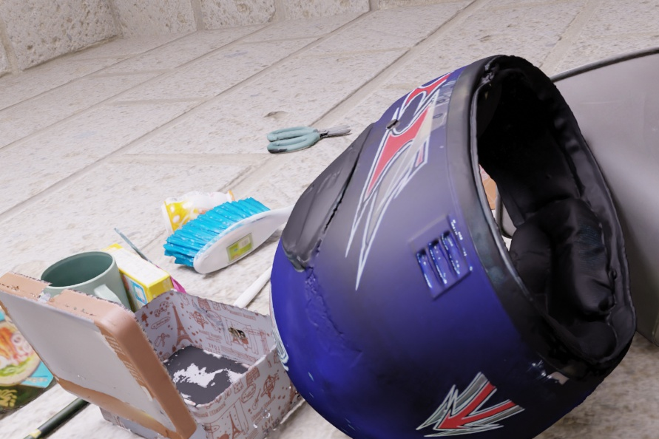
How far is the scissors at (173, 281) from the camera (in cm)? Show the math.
Edge pixels: (114, 228), (183, 292)
Real span parallel to the image plane ≈ 11.1 cm
Apparent span = √((183 - 114)² + (292 - 228)²) = 94 px
Focal length ≈ 680 px
Distance = focal length · real span / apparent span = 680 · 11.1 / 94 = 80.3 cm
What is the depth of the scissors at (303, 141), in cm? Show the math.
Edge pixels: (268, 144), (351, 128)
Real span parallel to the image plane ≈ 16.1 cm
Apparent span = √((351 - 268)² + (144 - 128)²) = 85 px
Distance = focal length · real span / apparent span = 680 · 16.1 / 85 = 128.8 cm
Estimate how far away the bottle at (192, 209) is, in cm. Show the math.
Edge pixels: (165, 226), (231, 191)
Real span parallel to the image plane ≈ 11.0 cm
Apparent span = √((231 - 165)² + (226 - 191)²) = 75 px
Distance = focal length · real span / apparent span = 680 · 11.0 / 75 = 99.7 cm
